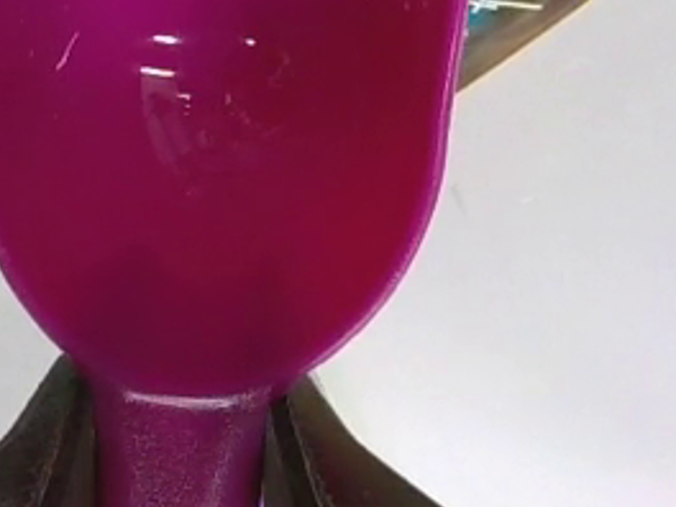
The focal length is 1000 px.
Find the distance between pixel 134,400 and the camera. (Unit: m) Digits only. 0.118
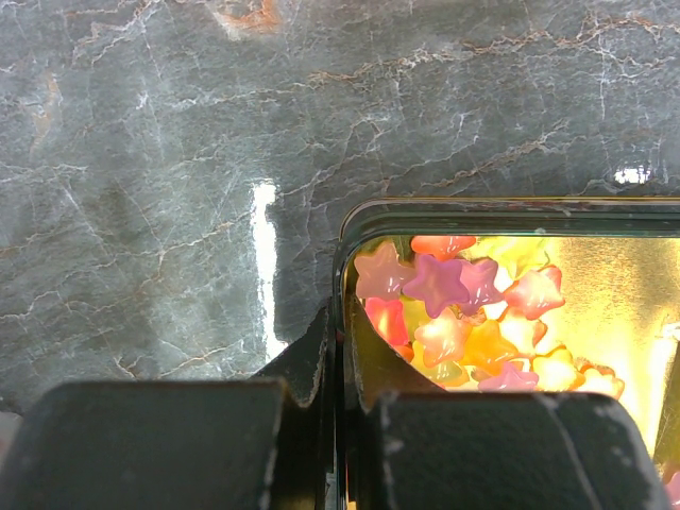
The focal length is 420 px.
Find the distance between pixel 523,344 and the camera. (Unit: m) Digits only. 0.163
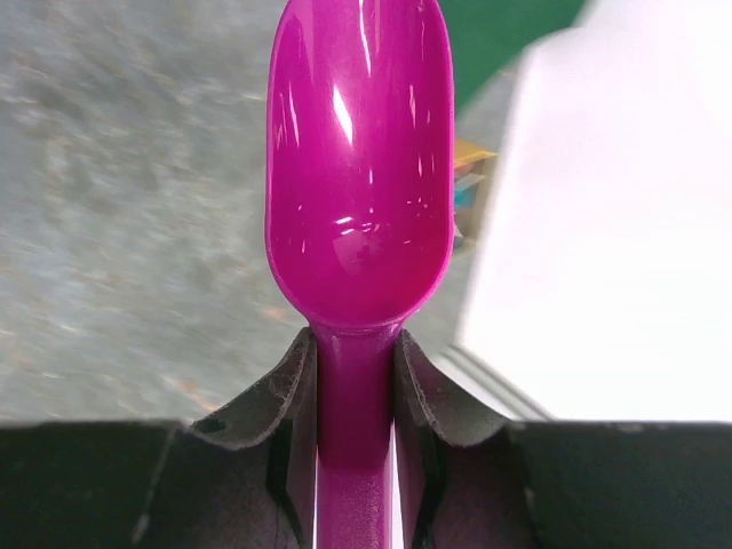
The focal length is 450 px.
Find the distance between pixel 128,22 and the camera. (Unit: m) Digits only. 0.230
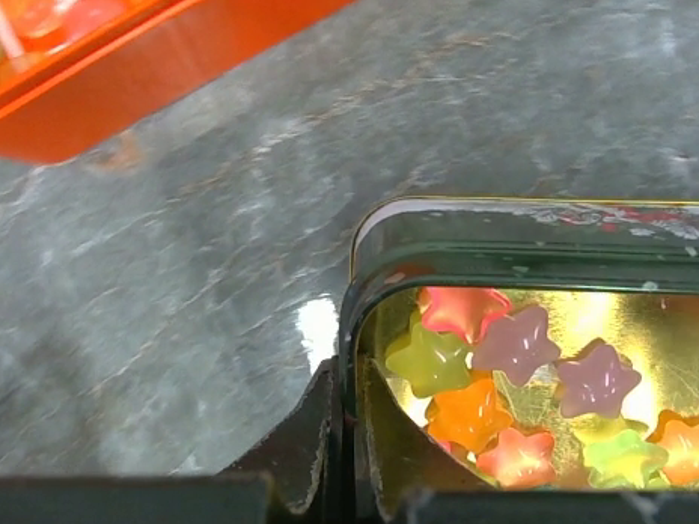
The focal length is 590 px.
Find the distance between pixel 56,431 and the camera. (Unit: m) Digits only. 0.223
